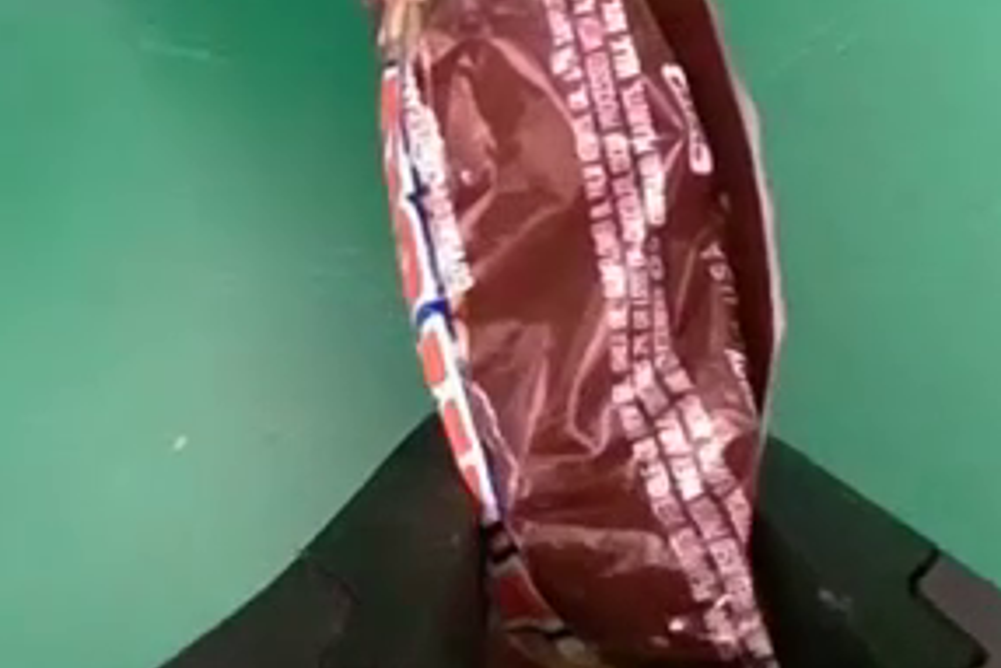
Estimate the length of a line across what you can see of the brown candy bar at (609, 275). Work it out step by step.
Actual span ≈ 2.9 cm
Edges: (406, 309), (775, 248)
Apparent span = sqrt((775 - 406)^2 + (309 - 248)^2) = 374 px
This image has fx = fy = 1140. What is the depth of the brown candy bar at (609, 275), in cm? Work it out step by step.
Depth = focal length * actual span / apparent span = 1140 * 2.9 / 374 = 8.8 cm
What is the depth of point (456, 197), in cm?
8.9
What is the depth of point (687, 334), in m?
0.085
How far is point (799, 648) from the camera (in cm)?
6.7
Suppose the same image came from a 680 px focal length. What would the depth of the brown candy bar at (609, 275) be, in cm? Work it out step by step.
Depth = focal length * actual span / apparent span = 680 * 2.9 / 374 = 5.3 cm
